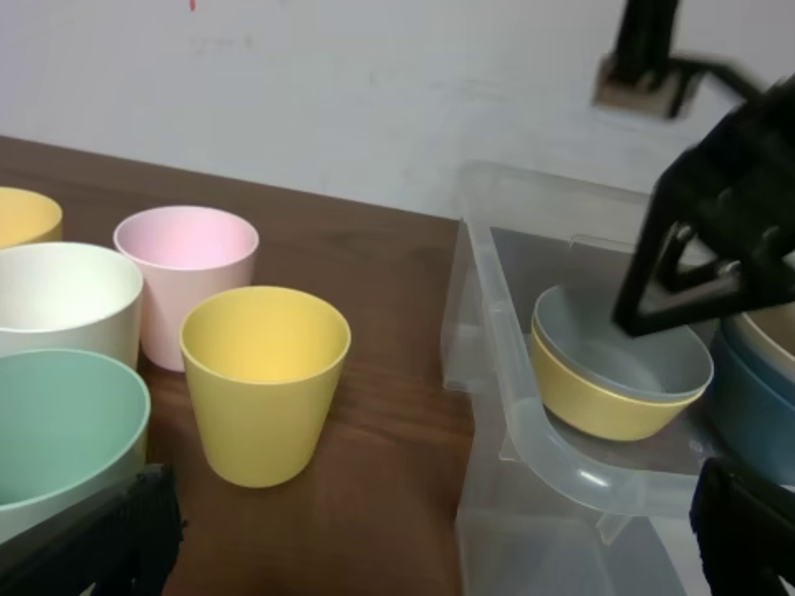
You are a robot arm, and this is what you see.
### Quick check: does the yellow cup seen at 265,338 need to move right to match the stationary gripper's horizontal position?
Yes.

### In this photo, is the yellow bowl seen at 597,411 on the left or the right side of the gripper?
Right.

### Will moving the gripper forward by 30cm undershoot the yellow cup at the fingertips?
No.

